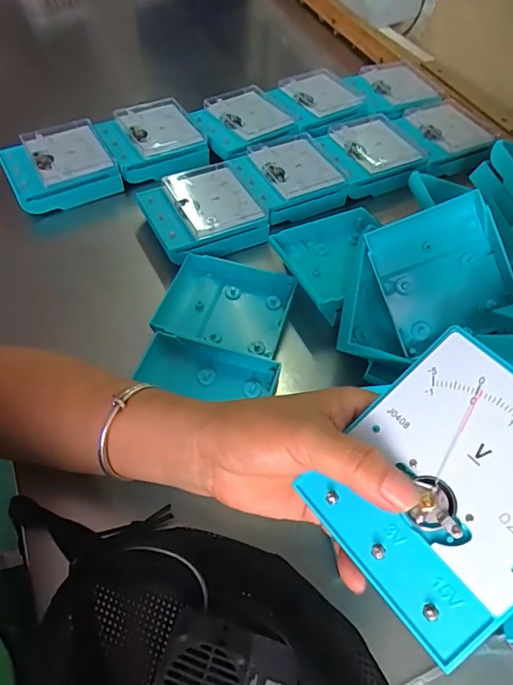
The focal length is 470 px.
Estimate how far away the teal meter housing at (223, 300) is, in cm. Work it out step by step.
Endpoints: (167, 290), (285, 320)
True span: about 11.7 cm
Span in the image = sqrt((285 - 167)^2 + (320 - 290)^2) = 122 px
Depth = focal length * true span / span in the image = 470 * 11.7 / 122 = 45.1 cm
